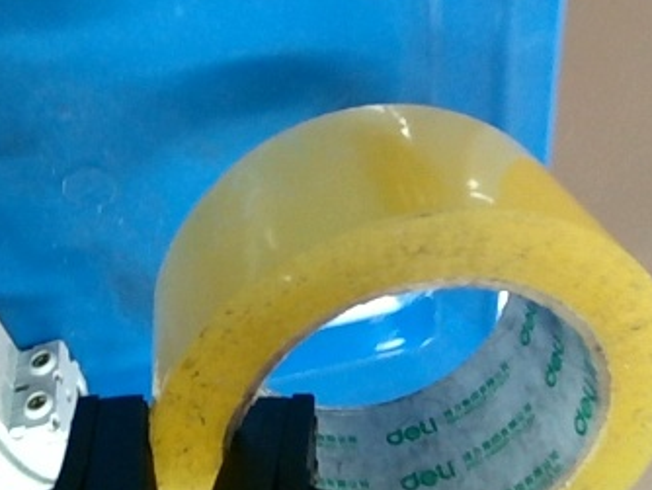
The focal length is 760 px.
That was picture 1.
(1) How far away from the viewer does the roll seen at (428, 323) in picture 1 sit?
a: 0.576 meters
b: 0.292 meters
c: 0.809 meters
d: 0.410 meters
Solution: b
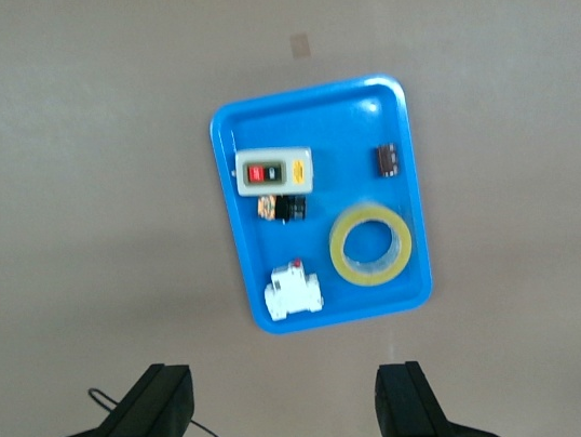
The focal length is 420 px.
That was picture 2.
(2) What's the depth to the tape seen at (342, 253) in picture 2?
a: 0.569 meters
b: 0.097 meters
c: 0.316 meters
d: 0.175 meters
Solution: a
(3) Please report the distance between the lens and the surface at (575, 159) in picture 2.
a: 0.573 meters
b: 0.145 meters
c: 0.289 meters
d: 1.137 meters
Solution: a
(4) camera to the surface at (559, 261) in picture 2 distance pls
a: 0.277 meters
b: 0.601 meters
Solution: b
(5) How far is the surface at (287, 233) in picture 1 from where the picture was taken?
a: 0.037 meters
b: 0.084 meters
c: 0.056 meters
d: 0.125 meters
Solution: d
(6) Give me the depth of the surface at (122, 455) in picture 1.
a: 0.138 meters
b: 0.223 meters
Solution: a
